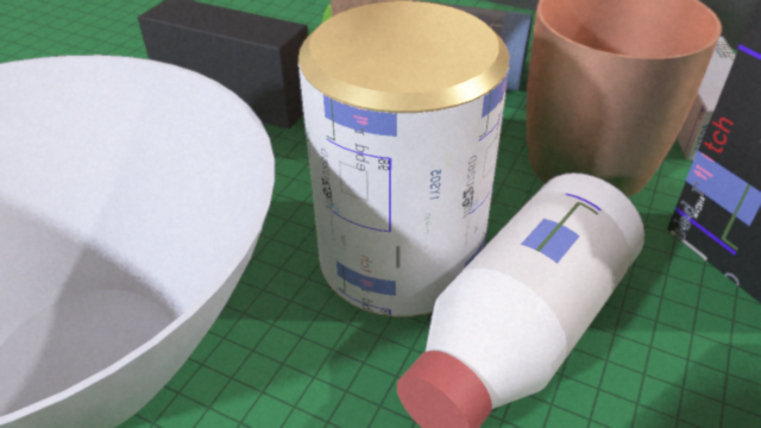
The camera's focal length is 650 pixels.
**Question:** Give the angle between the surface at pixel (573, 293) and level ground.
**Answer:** roughly 46 degrees

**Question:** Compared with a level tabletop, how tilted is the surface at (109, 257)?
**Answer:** roughly 56 degrees

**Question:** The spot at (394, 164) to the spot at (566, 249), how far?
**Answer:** roughly 7.3 centimeters

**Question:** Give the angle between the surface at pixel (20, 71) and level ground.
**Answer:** roughly 70 degrees

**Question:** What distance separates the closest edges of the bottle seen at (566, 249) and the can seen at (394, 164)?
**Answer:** roughly 0.3 centimeters

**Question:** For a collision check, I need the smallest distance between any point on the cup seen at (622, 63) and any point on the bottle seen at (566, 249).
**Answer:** roughly 3.3 centimeters

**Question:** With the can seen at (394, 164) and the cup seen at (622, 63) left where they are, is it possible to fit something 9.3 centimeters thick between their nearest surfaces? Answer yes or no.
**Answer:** no

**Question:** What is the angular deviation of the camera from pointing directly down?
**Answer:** roughly 48 degrees

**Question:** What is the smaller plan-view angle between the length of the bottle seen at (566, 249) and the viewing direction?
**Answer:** roughly 39 degrees

